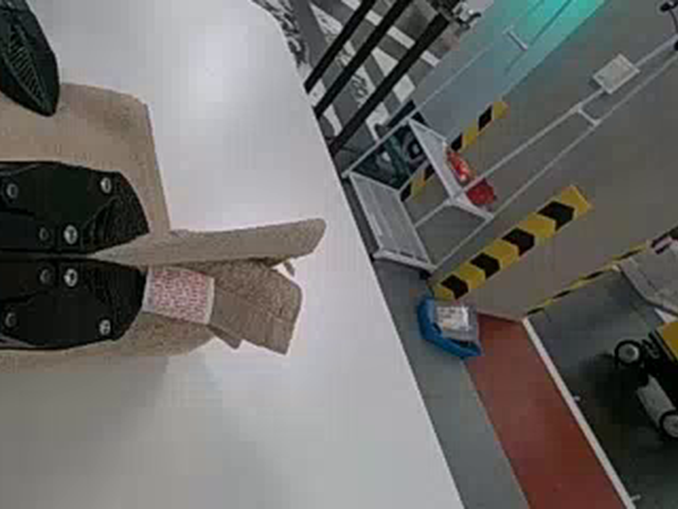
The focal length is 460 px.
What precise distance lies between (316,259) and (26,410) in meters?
0.299

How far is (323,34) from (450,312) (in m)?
2.842

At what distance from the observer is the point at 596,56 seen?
1983 mm

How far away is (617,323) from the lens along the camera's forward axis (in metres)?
4.342

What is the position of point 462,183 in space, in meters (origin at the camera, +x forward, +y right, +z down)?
(2.062, 0.538, -0.312)

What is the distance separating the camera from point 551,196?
2.006 metres

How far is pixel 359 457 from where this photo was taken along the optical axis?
36.4 centimetres

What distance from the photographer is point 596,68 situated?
1974 mm

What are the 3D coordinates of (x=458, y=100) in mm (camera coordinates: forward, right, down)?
(2482, 627, -815)

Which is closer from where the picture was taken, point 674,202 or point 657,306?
point 674,202

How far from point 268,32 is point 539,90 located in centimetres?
175.4

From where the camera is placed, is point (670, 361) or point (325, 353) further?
point (670, 361)

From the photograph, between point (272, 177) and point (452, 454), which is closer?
point (272, 177)

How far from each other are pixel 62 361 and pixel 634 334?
5183 millimetres

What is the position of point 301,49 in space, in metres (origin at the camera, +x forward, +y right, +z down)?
(3.329, -0.278, -1.492)

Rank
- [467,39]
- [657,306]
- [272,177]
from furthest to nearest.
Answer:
[657,306] > [467,39] > [272,177]

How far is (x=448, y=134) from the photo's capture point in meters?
2.496

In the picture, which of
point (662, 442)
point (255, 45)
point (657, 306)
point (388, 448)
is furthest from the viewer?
point (657, 306)

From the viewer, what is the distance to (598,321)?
3.984 m

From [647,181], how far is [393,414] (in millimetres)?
1987

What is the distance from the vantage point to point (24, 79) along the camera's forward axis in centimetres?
33.9

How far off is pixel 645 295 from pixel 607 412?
11.451ft

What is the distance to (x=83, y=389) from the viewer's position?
26.3 centimetres
